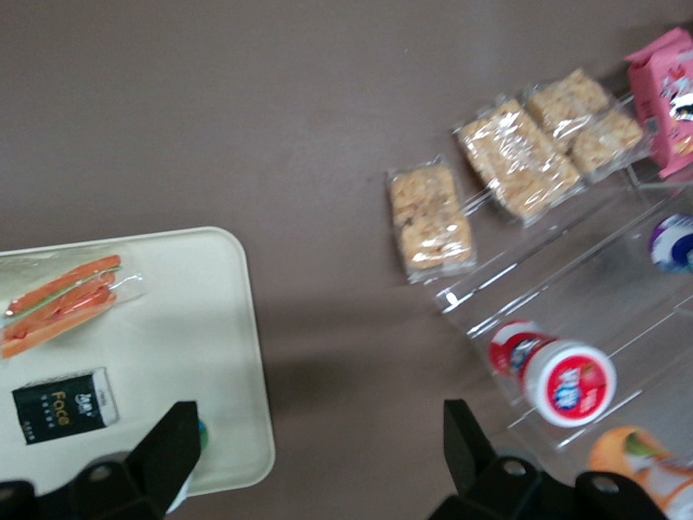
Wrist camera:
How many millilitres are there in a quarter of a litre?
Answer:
250 millilitres
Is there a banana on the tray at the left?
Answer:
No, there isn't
What is the direct line distance between the tray at (206, 325) and pixel (513, 180), in centimetres? Tell me briefly.
Answer:
Around 32.9 cm.
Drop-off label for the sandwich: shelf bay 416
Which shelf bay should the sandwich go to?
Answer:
Bay 416
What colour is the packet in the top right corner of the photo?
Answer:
Pink
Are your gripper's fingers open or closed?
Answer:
Your gripper is open, with its fingers spread wide apart.
